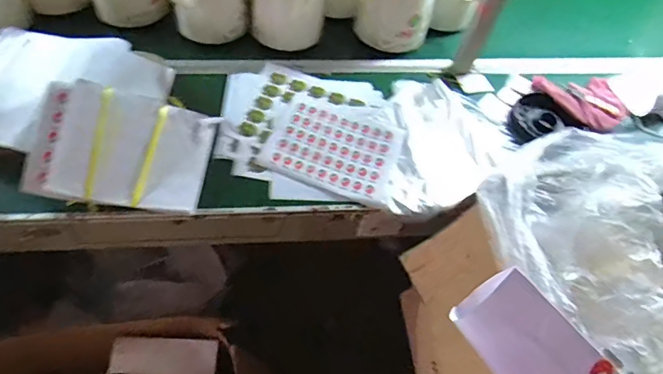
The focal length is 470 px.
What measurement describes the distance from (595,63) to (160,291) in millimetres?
1250

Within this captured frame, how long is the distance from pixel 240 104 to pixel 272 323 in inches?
27.09

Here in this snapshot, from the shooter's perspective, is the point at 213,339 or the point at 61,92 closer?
the point at 61,92

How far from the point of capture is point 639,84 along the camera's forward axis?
111.0 cm

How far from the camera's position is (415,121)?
95.9cm

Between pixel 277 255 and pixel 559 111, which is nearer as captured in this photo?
pixel 559 111

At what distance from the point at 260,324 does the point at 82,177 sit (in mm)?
751

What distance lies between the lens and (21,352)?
1068 mm

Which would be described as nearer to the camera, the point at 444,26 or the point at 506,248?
the point at 506,248

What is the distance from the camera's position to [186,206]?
0.76 metres

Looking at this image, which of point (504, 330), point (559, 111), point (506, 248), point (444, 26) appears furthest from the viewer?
point (444, 26)

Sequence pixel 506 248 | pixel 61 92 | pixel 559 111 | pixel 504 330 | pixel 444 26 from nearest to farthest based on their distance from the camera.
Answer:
pixel 504 330 < pixel 506 248 < pixel 61 92 < pixel 559 111 < pixel 444 26

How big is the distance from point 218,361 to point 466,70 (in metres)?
0.86

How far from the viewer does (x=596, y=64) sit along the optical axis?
1.14m

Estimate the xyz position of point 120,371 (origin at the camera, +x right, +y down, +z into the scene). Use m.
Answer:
(-0.475, 0.409, 1.045)

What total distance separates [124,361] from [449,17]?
113.9cm

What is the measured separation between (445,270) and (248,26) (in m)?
0.65

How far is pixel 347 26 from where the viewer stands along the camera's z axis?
1.06 m

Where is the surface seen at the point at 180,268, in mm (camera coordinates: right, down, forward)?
(-423, 224, 1286)

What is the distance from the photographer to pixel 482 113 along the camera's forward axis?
99.8 centimetres

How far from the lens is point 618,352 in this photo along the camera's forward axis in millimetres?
543

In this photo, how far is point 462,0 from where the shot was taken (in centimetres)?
113.4

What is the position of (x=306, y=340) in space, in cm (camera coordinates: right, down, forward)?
(-7.7, 42.3, 135.0)
